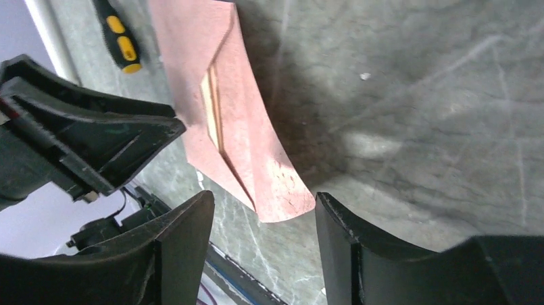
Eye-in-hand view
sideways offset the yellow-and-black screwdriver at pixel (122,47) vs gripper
Roughly 13.7 centimeters left for the yellow-and-black screwdriver at pixel (122,47).
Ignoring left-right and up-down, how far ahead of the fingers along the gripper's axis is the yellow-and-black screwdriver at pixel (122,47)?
17.0 centimeters.
